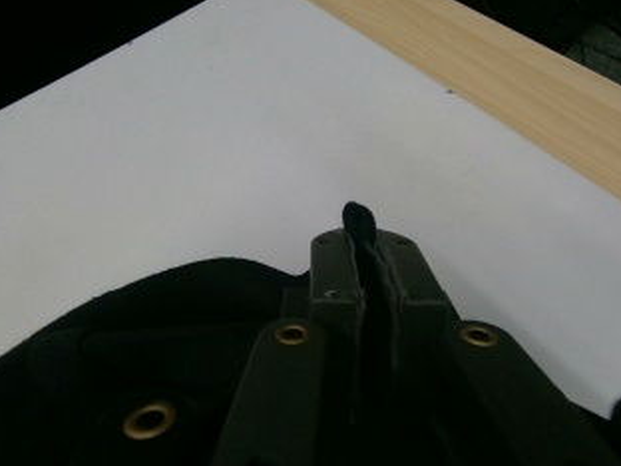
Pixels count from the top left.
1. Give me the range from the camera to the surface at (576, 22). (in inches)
48.0 inches.
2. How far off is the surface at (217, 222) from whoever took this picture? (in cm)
22.8 centimetres.
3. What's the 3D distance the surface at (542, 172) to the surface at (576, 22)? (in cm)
131.7 centimetres.
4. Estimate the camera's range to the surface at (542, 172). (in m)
0.219 metres.
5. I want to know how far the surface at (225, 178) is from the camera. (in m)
0.244 metres.
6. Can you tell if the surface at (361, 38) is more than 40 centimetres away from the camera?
No.
